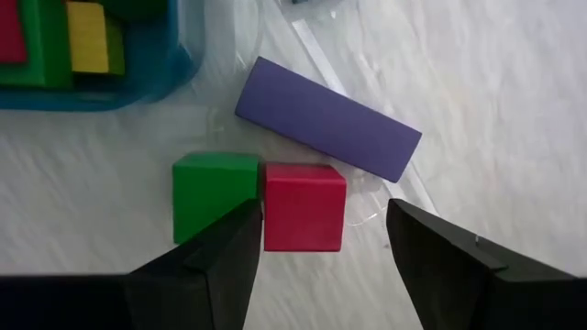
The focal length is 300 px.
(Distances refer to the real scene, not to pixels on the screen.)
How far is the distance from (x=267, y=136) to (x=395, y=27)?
77mm

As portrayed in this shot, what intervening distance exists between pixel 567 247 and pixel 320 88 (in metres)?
0.174

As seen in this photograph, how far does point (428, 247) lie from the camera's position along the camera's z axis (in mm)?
78

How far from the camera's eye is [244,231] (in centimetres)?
8.2

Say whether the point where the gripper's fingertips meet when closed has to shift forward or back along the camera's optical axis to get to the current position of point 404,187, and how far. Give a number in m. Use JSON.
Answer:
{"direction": "forward", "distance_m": 0.042}

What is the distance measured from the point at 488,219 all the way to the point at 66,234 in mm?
213

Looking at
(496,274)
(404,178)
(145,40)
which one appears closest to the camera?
(496,274)

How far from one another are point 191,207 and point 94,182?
0.059 m

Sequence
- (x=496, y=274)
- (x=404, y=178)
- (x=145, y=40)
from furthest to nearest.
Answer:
(x=404, y=178)
(x=145, y=40)
(x=496, y=274)

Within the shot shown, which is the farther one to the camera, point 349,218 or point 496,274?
point 349,218

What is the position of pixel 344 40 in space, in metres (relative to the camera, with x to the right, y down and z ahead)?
(0.024, -0.057, 0.135)

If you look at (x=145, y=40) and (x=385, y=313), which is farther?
(x=385, y=313)

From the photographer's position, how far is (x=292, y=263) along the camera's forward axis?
0.502 feet

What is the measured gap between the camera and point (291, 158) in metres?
0.142

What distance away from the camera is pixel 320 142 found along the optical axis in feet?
0.423

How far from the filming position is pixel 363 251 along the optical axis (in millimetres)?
156

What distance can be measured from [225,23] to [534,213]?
188 millimetres

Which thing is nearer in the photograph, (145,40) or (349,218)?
(145,40)

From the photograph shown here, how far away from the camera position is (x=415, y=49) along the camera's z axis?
0.139 m

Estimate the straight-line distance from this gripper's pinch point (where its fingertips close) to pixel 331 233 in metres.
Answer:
0.014

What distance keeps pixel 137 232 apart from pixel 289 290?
81 mm

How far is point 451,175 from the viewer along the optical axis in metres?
0.153

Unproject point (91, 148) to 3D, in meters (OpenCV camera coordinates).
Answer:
(-0.089, -0.008, 0.132)

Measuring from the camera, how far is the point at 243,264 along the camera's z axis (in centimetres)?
8.3

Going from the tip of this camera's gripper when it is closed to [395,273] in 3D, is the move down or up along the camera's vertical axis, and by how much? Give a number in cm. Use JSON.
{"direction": "down", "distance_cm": 4.0}

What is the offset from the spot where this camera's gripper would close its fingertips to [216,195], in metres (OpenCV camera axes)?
(-0.038, -0.007, 0.001)

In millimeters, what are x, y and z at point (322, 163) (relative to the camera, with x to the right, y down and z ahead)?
(15, -1, 144)
